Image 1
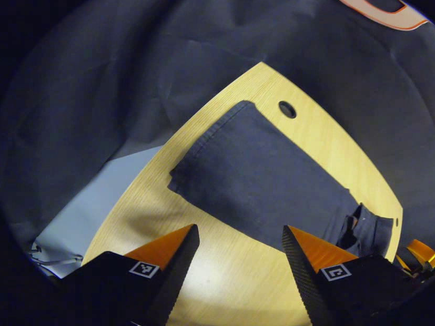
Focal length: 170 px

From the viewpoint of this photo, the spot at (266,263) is 20.7 cm away.
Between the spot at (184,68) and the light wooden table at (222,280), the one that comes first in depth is the light wooden table at (222,280).
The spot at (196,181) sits 22.0 cm from the camera.
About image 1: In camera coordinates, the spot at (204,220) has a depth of 21.1 cm.
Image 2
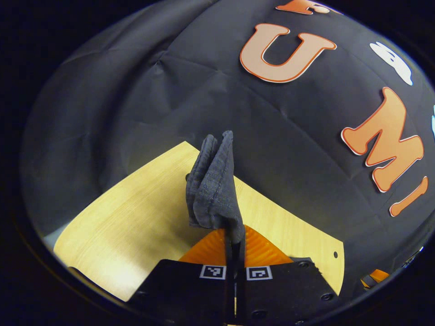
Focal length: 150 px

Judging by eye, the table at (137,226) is 26.5 cm from the camera.
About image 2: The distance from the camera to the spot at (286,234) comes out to 43.6 cm.
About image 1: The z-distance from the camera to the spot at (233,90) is 32.7 cm.
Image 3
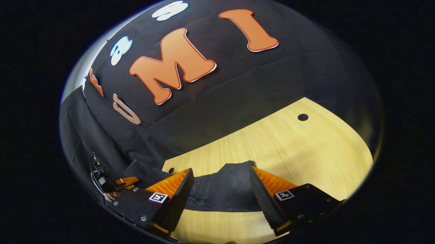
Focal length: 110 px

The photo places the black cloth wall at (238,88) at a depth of 44.5 cm.
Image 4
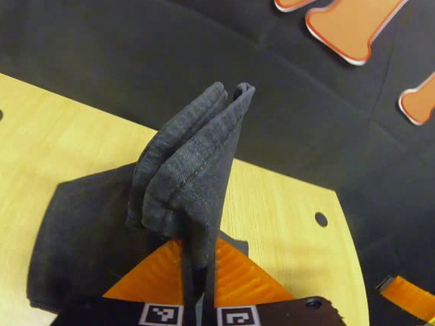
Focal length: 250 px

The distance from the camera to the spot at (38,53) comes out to 40.2 cm.
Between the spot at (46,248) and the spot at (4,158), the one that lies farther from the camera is the spot at (4,158).
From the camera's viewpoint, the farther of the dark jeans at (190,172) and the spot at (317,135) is the spot at (317,135).
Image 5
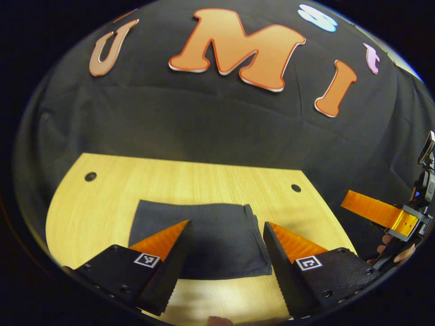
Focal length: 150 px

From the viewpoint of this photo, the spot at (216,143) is 52.1 cm away.
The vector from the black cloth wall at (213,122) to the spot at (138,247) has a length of 43.7 cm.
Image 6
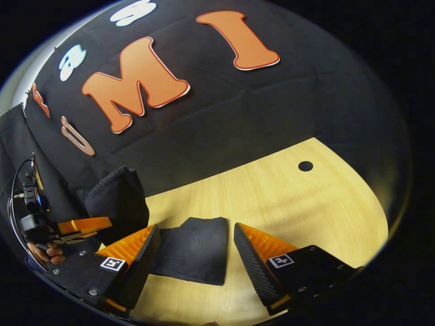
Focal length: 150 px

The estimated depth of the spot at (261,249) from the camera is 9.3 cm.
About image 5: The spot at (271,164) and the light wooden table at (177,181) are 39.3 cm apart.
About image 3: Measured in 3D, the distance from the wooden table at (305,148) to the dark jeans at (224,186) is 32.8 cm.
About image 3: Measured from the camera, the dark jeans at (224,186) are 31.6 cm away.
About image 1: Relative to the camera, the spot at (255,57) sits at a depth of 49.0 cm.
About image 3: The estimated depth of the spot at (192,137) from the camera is 64.0 cm.
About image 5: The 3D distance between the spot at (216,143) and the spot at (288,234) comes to 44.9 cm.
